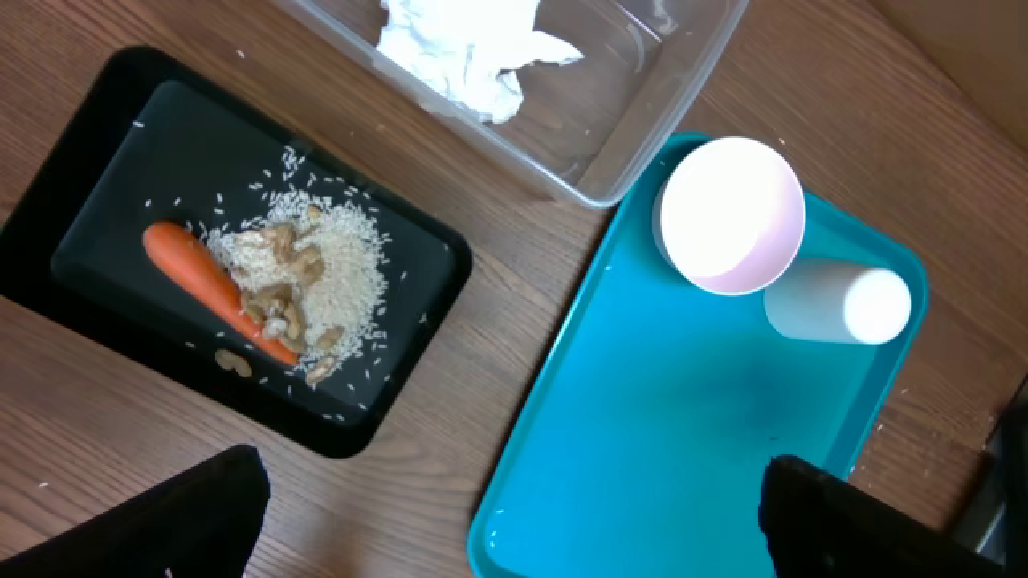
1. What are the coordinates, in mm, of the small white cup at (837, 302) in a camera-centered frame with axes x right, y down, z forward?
(239, 9, 387)
